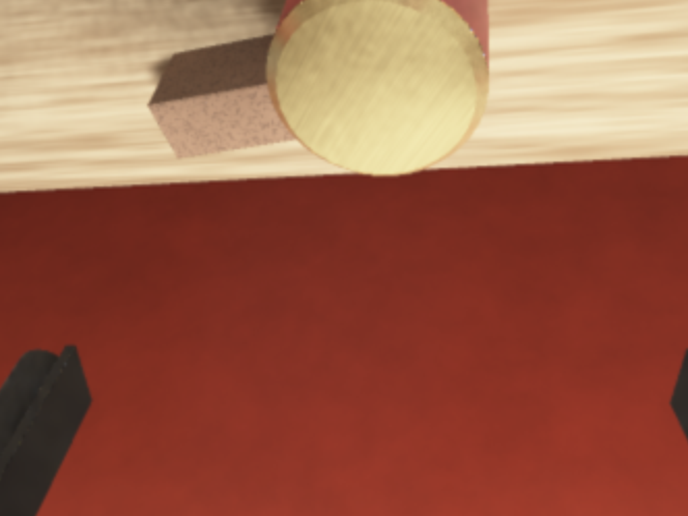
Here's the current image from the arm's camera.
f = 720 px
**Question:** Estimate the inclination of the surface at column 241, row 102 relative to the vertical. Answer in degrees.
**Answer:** Roughly 89 deg

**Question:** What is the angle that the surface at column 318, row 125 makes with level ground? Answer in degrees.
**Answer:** Roughly 0 deg

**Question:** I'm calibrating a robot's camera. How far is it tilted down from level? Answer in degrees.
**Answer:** Roughly 42 deg

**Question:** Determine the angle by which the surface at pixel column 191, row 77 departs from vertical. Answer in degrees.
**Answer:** Roughly 0 deg

